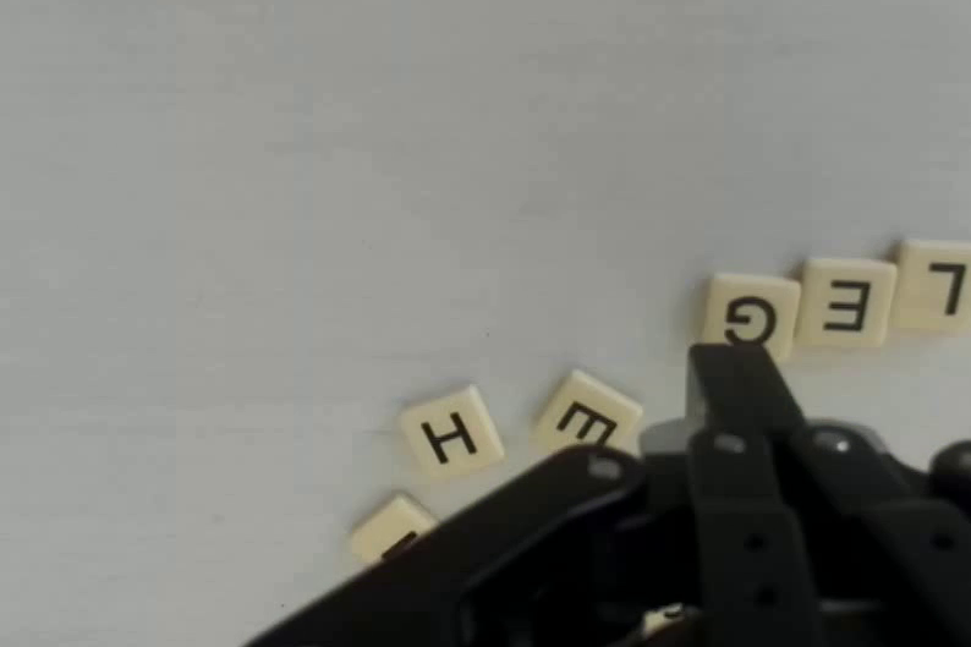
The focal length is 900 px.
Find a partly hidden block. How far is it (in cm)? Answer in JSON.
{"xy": [592, 415], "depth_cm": 19.4}
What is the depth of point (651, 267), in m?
0.185
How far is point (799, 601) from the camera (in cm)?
8.9
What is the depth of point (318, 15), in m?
0.166
